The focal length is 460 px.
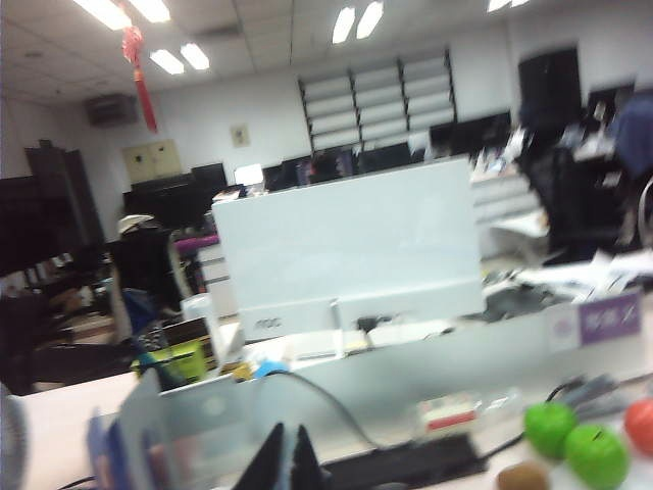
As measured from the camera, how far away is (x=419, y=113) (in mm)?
6507

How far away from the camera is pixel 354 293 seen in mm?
984

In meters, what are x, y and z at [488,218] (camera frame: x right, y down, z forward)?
(1.364, -0.243, 4.135)

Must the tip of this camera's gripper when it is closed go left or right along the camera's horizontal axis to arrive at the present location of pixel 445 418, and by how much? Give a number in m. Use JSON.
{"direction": "right", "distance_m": 0.195}

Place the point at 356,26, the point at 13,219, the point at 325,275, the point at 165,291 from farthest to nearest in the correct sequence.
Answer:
the point at 356,26 > the point at 13,219 > the point at 165,291 > the point at 325,275

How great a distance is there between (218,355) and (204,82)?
5.918 meters

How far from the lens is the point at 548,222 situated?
7.408 feet

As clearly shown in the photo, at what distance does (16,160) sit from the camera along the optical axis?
532.8cm

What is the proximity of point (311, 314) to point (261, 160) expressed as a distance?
5.756 meters

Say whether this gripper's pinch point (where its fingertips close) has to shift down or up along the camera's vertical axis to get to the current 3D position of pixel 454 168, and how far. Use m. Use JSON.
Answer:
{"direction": "up", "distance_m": 0.189}

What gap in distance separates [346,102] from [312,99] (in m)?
0.469

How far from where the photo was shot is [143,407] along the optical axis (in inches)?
28.30

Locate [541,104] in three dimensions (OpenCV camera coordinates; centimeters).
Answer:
(258.3, -177.5, 583.7)

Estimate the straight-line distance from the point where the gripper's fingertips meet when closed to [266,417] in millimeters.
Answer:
787

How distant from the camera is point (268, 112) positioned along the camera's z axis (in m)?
6.436

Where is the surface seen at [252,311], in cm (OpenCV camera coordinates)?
(-18.5, 14.7, 103.7)

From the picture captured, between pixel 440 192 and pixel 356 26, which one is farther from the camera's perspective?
pixel 356 26

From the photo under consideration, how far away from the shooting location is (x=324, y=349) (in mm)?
1158

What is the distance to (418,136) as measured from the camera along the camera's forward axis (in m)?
6.327

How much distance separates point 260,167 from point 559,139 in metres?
4.526

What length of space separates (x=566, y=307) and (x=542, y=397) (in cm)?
17.6

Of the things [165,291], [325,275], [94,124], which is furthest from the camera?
[94,124]

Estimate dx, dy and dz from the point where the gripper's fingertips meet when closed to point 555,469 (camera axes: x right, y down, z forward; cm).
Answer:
(33.7, 29.4, 59.7)

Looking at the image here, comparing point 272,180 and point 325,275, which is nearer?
point 325,275

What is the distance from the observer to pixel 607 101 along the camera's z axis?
490.4 centimetres

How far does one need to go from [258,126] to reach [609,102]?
4.247 m

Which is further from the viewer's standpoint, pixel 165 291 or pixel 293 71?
pixel 293 71
